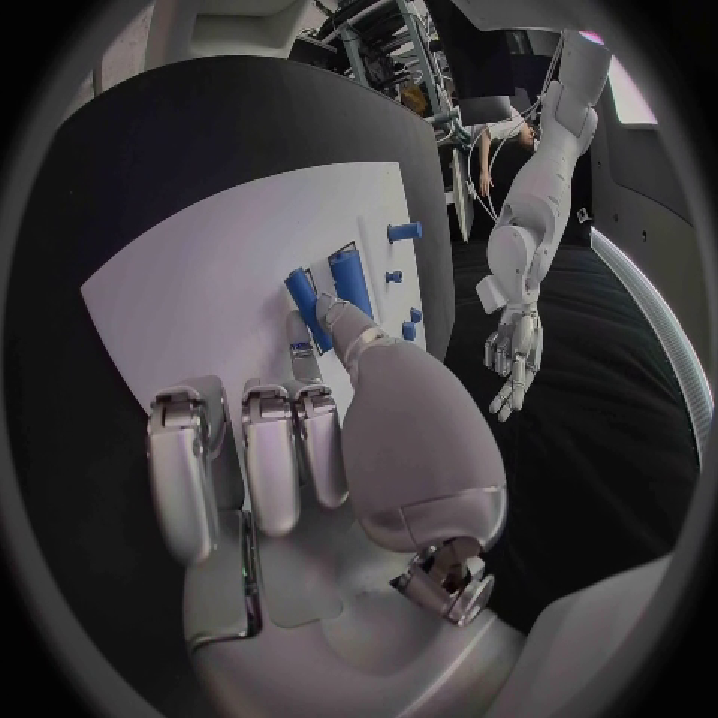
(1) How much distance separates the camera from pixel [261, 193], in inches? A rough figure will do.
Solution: 5 inches
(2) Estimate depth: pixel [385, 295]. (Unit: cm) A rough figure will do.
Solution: 26 centimeters
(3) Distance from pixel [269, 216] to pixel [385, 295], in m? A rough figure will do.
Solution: 0.17 meters
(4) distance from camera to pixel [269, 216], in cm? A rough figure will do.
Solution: 13 centimeters
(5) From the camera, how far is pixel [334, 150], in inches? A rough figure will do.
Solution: 7 inches
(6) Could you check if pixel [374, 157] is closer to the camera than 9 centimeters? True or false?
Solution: False
